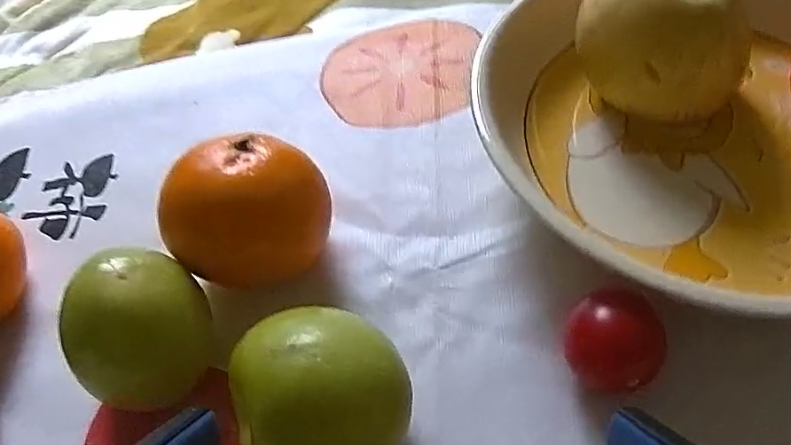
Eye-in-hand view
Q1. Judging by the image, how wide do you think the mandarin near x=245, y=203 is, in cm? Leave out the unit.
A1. 6

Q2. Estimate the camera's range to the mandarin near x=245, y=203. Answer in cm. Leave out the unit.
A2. 21

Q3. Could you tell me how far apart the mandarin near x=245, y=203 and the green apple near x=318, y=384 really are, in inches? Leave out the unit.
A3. 3

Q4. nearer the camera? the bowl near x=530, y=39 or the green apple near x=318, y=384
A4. green apple

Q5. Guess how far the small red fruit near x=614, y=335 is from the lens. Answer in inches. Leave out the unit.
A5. 7

